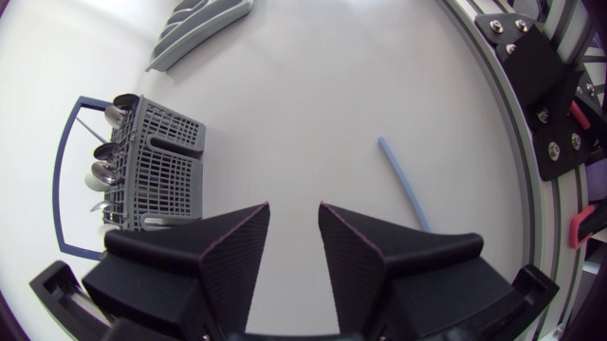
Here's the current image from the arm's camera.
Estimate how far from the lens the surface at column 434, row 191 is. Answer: I'd estimate 0.153 m.
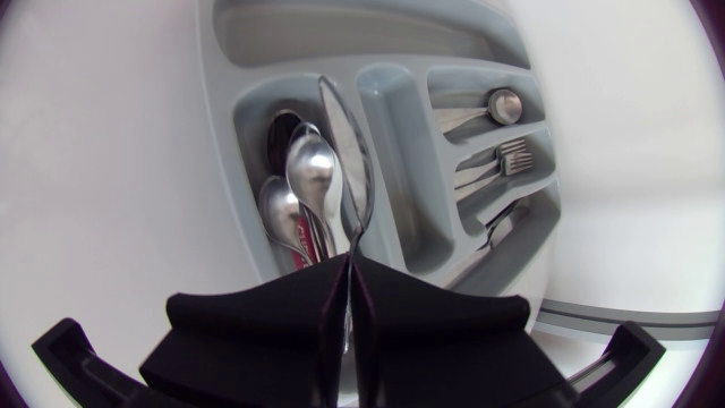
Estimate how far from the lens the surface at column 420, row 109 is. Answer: I'd estimate 0.148 m.
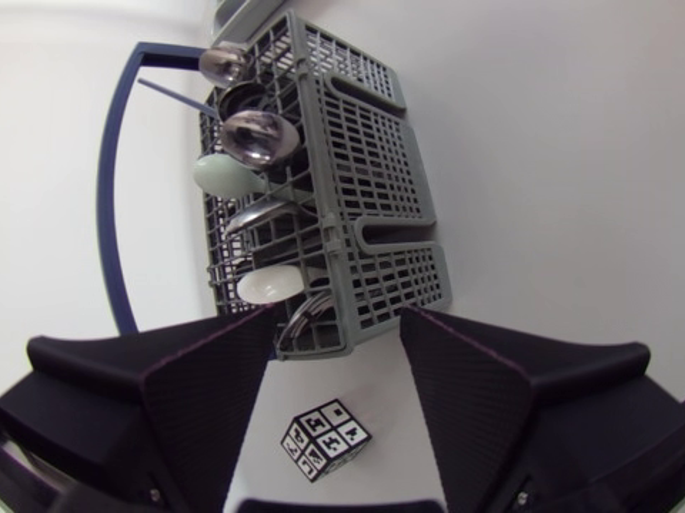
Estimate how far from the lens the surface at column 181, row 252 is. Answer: I'd estimate 0.594 m.
